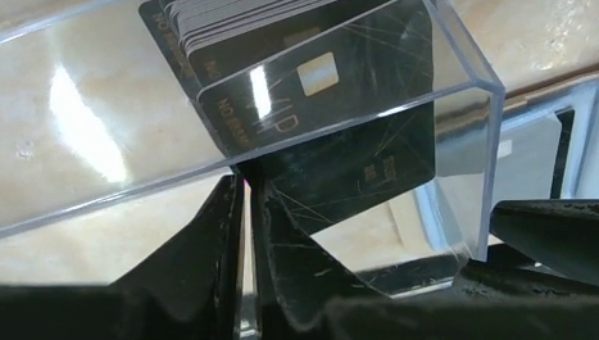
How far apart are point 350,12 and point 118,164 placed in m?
0.11

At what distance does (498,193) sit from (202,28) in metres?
0.17

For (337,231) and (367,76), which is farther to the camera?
(337,231)

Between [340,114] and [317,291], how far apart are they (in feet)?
0.18

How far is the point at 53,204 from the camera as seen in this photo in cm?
20.8

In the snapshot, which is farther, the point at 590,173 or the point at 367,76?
the point at 590,173

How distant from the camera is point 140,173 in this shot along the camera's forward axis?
0.20 m

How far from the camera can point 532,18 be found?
0.18 metres

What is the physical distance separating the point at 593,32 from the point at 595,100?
32 mm

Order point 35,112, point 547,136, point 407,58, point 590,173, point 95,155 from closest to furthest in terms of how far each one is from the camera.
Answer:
point 407,58
point 35,112
point 95,155
point 547,136
point 590,173

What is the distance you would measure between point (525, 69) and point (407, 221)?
100 millimetres

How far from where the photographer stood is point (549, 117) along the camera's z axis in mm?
211

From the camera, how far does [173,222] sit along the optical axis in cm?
23.6

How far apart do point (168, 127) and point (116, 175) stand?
0.106ft

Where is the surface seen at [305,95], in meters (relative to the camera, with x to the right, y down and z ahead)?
(0.001, -0.017, 0.124)

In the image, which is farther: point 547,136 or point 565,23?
point 547,136

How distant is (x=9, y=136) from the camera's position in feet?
0.56

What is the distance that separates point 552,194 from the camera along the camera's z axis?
10.34 inches

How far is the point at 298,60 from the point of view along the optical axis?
12.3 centimetres

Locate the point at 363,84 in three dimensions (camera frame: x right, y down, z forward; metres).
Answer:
(0.014, -0.019, 0.123)

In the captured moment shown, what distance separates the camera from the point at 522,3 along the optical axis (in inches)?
6.72

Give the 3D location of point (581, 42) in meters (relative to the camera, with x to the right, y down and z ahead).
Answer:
(0.094, -0.043, 0.192)

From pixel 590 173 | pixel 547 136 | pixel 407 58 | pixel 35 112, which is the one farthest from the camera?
pixel 590 173
